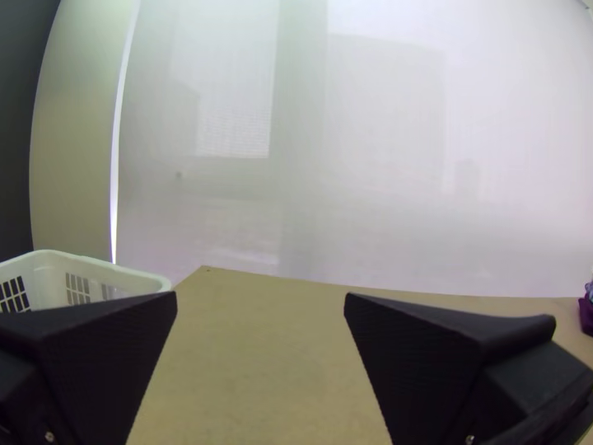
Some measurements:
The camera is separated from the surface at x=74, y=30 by 62 centimetres.
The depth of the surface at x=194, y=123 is 66 centimetres.
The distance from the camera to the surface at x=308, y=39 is 59 centimetres.
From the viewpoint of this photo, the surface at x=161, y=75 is 64 centimetres away.
